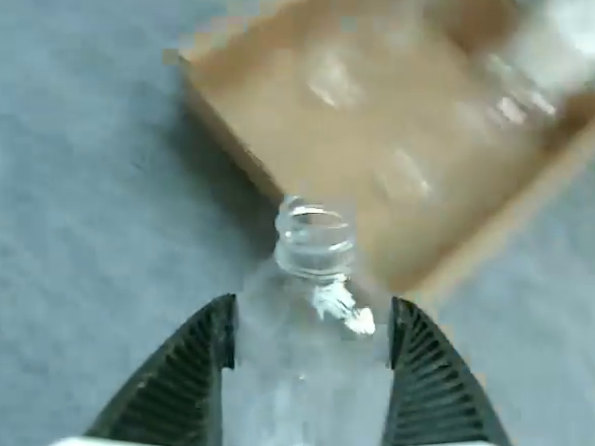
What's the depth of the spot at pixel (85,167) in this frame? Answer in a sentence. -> The camera sees the spot at pixel (85,167) at a depth of 214 mm.
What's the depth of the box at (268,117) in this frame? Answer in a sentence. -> The camera sees the box at (268,117) at a depth of 232 mm.
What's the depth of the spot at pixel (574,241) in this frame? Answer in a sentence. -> The camera sees the spot at pixel (574,241) at a depth of 248 mm.
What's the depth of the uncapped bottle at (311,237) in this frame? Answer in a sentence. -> The camera sees the uncapped bottle at (311,237) at a depth of 128 mm.
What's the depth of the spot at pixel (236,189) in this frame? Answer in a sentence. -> The camera sees the spot at pixel (236,189) at a depth of 224 mm.
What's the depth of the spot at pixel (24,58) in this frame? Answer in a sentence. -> The camera sees the spot at pixel (24,58) at a depth of 222 mm.
